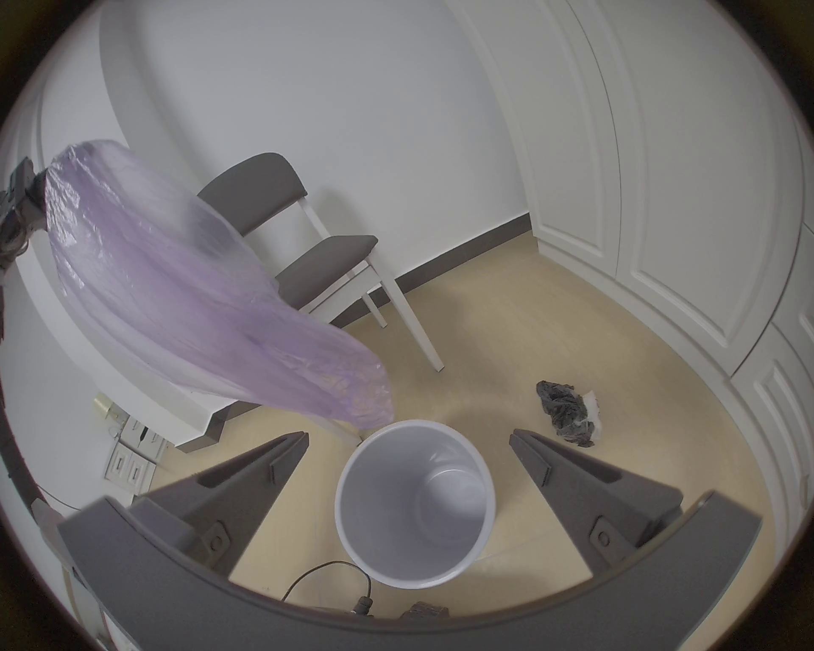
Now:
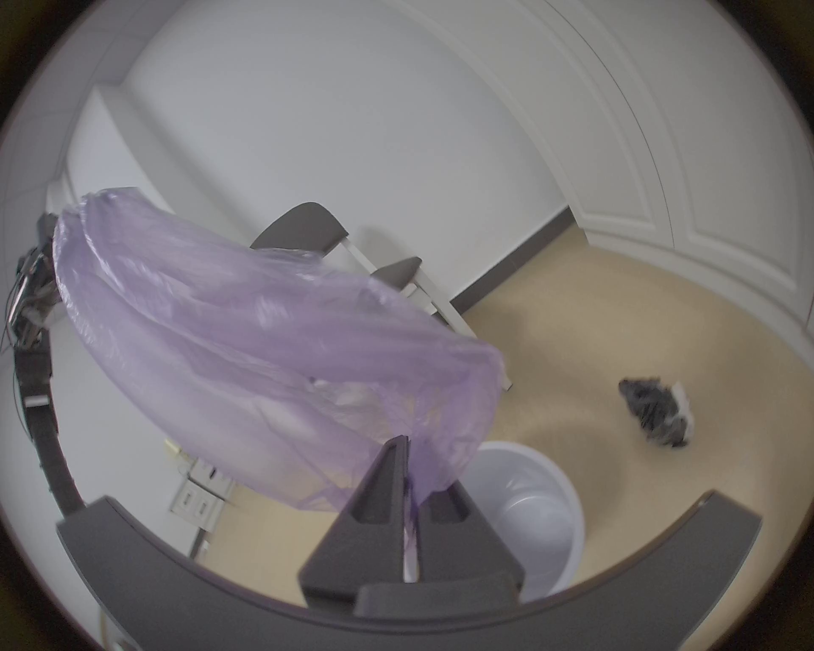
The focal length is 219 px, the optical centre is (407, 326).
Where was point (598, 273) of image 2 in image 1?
[540, 280]
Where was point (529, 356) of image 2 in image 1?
[463, 344]
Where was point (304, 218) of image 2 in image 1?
[264, 169]
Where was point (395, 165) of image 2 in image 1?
[371, 132]
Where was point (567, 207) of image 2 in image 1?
[527, 215]
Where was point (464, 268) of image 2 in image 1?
[416, 249]
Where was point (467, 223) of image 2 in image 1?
[429, 206]
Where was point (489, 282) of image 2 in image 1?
[438, 267]
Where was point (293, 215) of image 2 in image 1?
[253, 163]
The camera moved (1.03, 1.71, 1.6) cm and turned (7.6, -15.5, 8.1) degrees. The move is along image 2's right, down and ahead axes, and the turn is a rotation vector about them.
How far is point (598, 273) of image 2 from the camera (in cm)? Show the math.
Match in image 1: (540, 280)
Lens distortion: too large to triangulate
Depth by eye ≈ 57.2 cm
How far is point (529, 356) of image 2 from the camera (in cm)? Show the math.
Match in image 1: (463, 344)
Lens distortion: too large to triangulate
Depth by eye ≈ 59.3 cm
